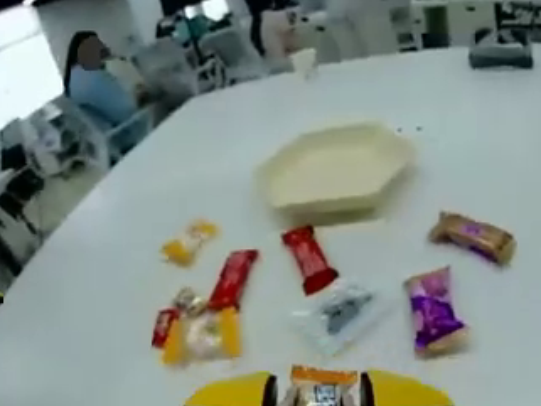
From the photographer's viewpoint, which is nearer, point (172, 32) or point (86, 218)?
point (86, 218)

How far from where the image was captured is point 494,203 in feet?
1.112

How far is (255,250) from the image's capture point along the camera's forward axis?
1.299 ft

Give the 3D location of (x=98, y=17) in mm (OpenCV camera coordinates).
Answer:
(-3144, -3226, 5177)

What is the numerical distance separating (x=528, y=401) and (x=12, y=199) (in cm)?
260.5

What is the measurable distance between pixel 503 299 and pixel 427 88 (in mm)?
560

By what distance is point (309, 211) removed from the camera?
0.404 metres

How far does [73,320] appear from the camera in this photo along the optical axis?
0.403 meters

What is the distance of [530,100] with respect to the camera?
1.672ft

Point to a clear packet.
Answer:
(339,314)

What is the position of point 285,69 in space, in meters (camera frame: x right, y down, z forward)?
(0.087, -0.922, 2.355)

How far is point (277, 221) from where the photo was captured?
1.447 ft

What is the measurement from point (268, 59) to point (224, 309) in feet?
7.407

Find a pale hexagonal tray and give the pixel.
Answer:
(336, 172)

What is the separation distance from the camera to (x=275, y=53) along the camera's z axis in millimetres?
2313

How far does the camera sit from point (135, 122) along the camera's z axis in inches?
74.37

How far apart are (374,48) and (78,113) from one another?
6.183 feet

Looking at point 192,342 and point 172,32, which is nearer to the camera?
point 192,342

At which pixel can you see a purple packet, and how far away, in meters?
(432, 307), 0.246 meters

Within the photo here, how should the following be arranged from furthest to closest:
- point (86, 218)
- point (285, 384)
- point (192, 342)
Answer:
1. point (86, 218)
2. point (192, 342)
3. point (285, 384)
